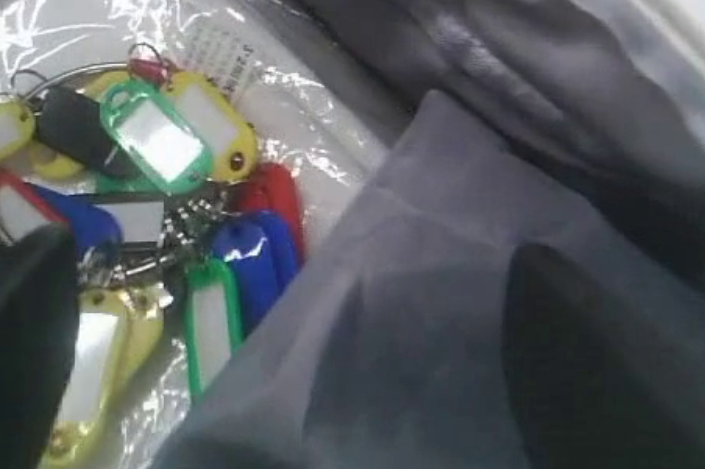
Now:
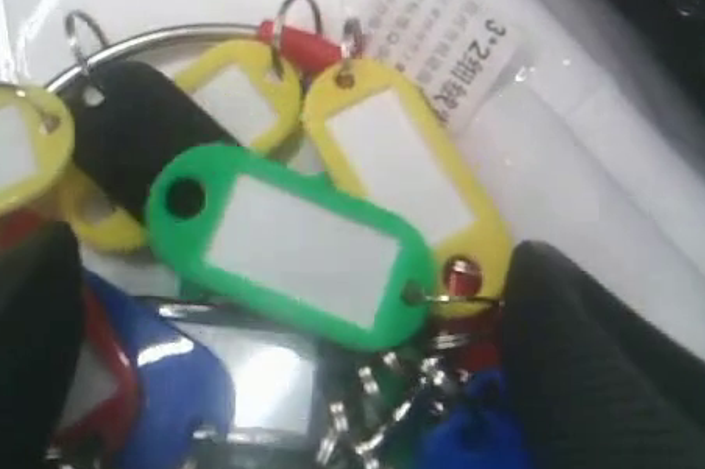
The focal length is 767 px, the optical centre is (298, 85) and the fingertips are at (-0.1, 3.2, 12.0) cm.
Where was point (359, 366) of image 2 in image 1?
[179, 207]
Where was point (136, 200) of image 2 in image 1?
[71, 150]
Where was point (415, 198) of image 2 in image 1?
[214, 135]
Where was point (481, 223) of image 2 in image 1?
[246, 143]
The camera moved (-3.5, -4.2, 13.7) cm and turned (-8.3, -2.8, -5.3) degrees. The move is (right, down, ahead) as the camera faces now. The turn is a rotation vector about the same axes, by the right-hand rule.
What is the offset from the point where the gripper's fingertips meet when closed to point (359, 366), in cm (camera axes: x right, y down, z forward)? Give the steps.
Match in image 1: (179, 207)
Lens distortion: small
Corrected for the turn = (179, 207) rotated by (8.3, 2.8, 5.3) degrees = (213, 85)
Shift in y = 85 - 366 = -281 px
Pixels from centre = 85 - 85 = 0 px
Depth = (focal length · move down - pixels from centre · move ahead) / shift = (767 · (-4.2) - 0 · 13.7) / (-281) = (-3221.4 - 0) / (-281) = -3221.4 / (-281) = 11.5 cm
Right of the camera = (x - centre x) · depth / focal length = (359 - 298) · 11.5 / 767 = 0.9 cm
Down from the camera = (y - centre y) · depth / focal length = (366 - 85) · 11.5 / 767 = 4.2 cm
From the fingertips = (right, down, depth) - fingertips = (0.9, 4.2, 11.5) - (-0.1, 3.2, 12.0) = (1.0, 1.0, -0.5) cm
Between the fingers? yes
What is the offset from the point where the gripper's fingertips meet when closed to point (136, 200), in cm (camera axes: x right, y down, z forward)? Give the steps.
Match in image 1: (71, 150)
Lens distortion: small
Corrected for the turn = (71, 150) rotated by (8.3, 2.8, 5.3) degrees = (111, 19)
Shift in y = 19 - 200 = -181 px
Pixels from centre = 19 - 85 = -66 px
Depth = (focal length · move down - pixels from centre · move ahead) / shift = (767 · (-4.2) - (-66) · 13.7) / (-181) = (-3221.4 - (-904.2)) / (-181) = -2317.2 / (-181) = 12.8 cm
Right of the camera = (x - centre x) · depth / focal length = (136 - 298) · 12.8 / 767 = -2.7 cm
Down from the camera = (y - centre y) · depth / focal length = (200 - 85) · 12.8 / 767 = 1.9 cm
From the fingertips = (right, down, depth) - fingertips = (-2.7, 1.9, 12.8) - (-0.1, 3.2, 12.0) = (-2.6, -1.3, 0.8) cm
Between the fingers? maybe
